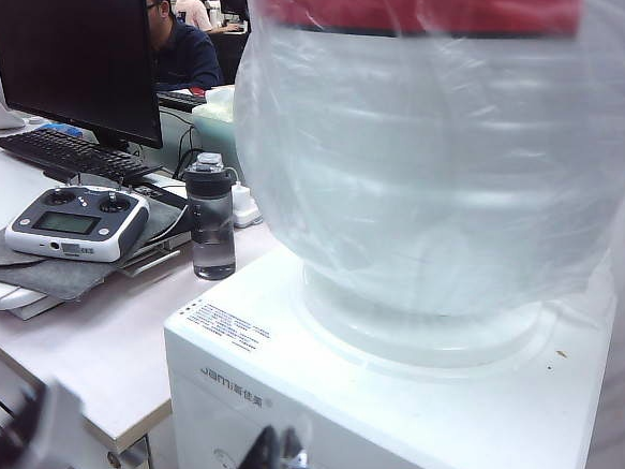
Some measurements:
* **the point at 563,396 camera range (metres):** 0.316
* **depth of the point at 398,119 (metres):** 0.238
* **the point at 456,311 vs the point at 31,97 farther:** point at 31,97
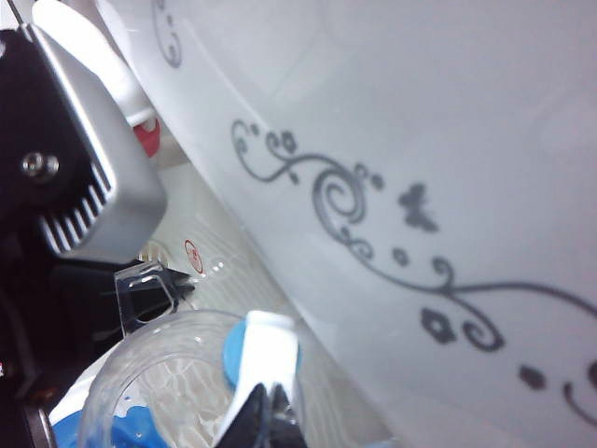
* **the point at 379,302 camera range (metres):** 0.079
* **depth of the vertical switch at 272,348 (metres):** 0.115
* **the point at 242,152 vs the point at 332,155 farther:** point at 242,152
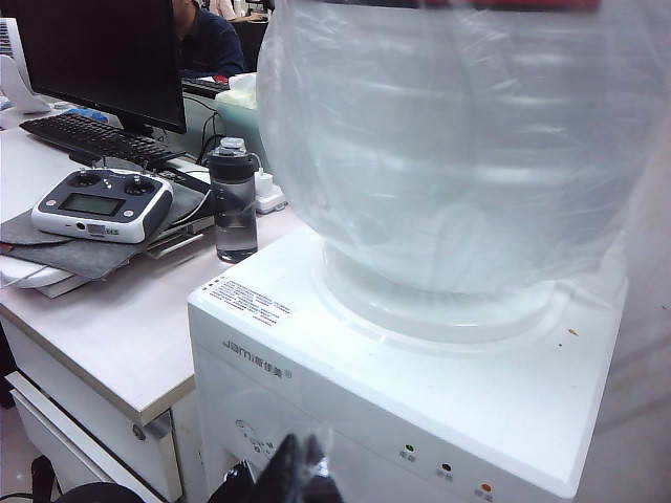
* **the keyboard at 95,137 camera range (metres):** 1.086
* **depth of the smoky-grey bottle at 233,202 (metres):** 0.764
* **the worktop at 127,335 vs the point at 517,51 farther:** worktop at 127,335
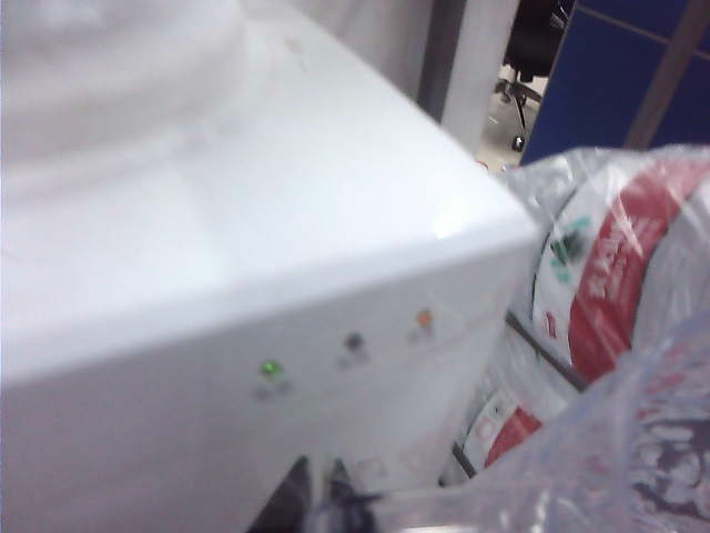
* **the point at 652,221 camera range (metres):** 0.373
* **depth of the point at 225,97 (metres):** 0.172
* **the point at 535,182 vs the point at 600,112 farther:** point at 600,112
